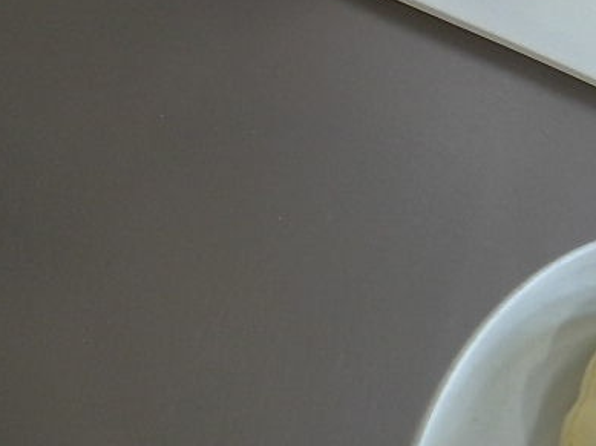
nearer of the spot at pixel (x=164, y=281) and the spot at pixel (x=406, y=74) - the spot at pixel (x=164, y=281)
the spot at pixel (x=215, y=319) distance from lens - 35 cm
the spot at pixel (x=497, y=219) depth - 41 cm
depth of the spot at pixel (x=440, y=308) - 39 cm
